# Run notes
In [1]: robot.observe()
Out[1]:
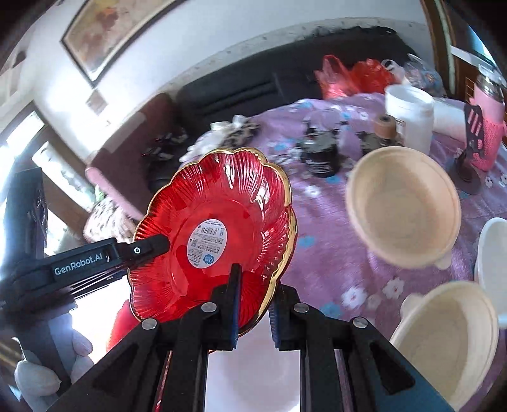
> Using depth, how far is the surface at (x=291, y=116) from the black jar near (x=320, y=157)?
23.1 centimetres
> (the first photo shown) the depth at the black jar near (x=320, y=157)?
26.8 centimetres
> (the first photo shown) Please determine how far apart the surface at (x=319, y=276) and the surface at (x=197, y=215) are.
15.4 centimetres
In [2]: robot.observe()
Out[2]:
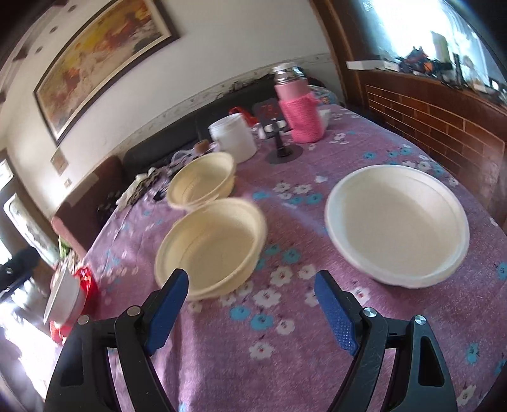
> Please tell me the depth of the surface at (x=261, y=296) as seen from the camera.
19.5 centimetres
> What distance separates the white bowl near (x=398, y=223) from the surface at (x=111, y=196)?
178.6 centimetres
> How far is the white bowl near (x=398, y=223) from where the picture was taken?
17.6 centimetres
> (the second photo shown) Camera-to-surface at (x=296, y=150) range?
39.4 centimetres
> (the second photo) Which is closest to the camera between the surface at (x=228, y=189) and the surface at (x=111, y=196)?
the surface at (x=228, y=189)
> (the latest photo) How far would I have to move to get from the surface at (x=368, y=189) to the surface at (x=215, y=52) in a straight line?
173.0 centimetres
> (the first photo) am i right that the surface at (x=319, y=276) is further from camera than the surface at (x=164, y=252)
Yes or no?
yes
